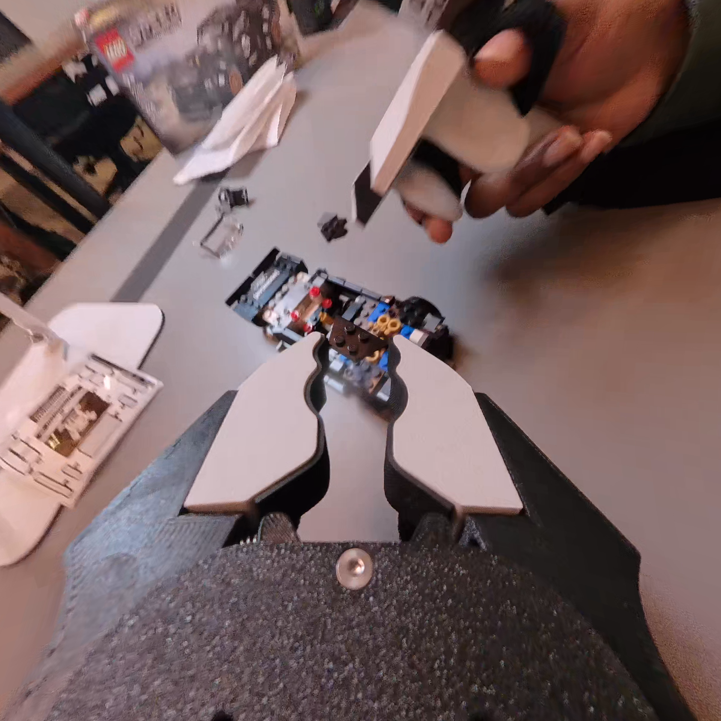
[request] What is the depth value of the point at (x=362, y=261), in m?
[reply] Around 0.261 m
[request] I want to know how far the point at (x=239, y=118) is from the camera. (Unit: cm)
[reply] Around 38.3 cm
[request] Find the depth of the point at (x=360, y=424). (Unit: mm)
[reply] Around 194 mm
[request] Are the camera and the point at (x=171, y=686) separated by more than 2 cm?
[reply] Yes
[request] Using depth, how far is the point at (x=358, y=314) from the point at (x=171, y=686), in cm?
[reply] Around 18.3 cm
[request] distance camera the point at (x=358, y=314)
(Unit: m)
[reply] Around 0.205 m
